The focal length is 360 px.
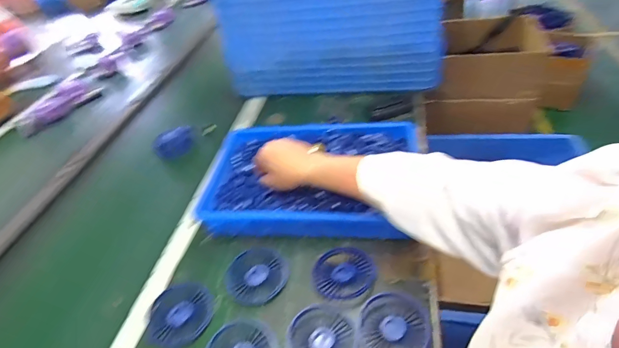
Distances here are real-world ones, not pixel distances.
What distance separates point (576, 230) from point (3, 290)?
0.921m

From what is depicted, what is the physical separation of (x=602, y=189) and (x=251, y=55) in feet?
2.560

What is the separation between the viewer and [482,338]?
0.303m

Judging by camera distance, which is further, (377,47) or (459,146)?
(459,146)

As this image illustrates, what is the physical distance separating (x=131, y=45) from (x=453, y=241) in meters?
1.491

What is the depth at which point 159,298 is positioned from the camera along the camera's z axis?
1.708ft

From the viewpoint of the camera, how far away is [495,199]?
0.343 m

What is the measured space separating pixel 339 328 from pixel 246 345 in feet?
0.397

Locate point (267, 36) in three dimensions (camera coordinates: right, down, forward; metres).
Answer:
(-0.099, -0.323, 0.846)

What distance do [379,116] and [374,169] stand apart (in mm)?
391

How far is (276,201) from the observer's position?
0.594 meters

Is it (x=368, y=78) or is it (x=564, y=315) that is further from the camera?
(x=368, y=78)

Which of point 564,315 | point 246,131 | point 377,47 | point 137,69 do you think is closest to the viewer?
point 564,315

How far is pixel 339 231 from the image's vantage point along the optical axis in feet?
1.849

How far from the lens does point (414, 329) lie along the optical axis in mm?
457

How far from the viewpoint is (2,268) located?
0.711 metres

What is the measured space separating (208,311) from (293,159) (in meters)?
0.252

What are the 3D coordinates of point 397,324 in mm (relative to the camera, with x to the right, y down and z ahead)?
(113, 193, 463)

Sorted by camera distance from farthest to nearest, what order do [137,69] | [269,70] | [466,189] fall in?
[137,69]
[269,70]
[466,189]

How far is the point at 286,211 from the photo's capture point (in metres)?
0.564

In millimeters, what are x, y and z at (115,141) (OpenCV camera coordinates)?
(-632, -104, 1174)

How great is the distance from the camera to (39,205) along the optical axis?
2.569 ft

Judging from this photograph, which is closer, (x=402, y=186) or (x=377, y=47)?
(x=402, y=186)
